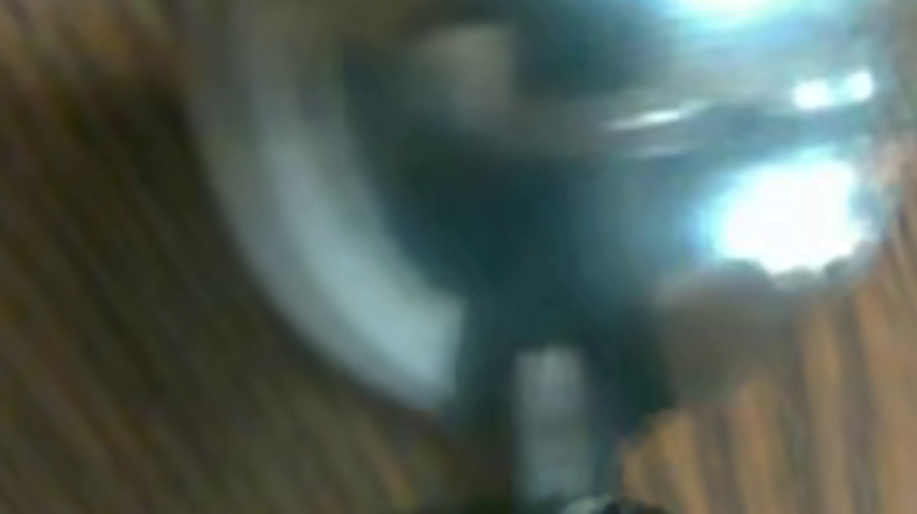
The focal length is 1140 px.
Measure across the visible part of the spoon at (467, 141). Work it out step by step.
True span ≈ 5.1 cm
Edges: (204, 141), (908, 141)
Span in pixels = 908 - 204 = 704 px
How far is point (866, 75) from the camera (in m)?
0.081
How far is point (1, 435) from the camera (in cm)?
9.1
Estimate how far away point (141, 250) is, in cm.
8.6
